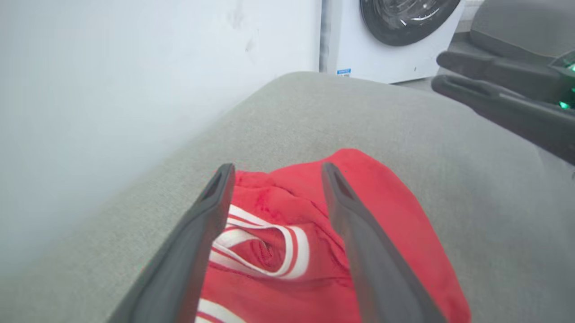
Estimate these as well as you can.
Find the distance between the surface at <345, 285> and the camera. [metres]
0.149m

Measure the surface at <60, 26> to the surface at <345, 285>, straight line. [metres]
0.498m

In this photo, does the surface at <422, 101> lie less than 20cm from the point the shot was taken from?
no

